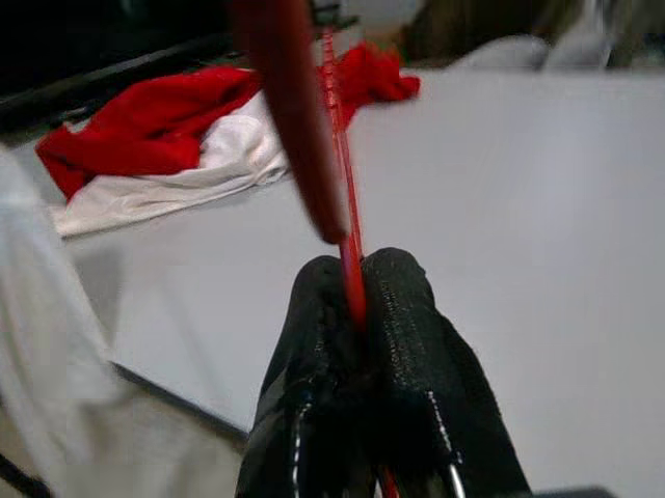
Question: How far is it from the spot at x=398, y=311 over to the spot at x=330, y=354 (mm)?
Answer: roughly 13 millimeters

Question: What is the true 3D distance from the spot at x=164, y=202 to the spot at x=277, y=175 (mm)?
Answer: roughly 113 millimeters

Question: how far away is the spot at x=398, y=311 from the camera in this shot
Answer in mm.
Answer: roughly 68 millimeters

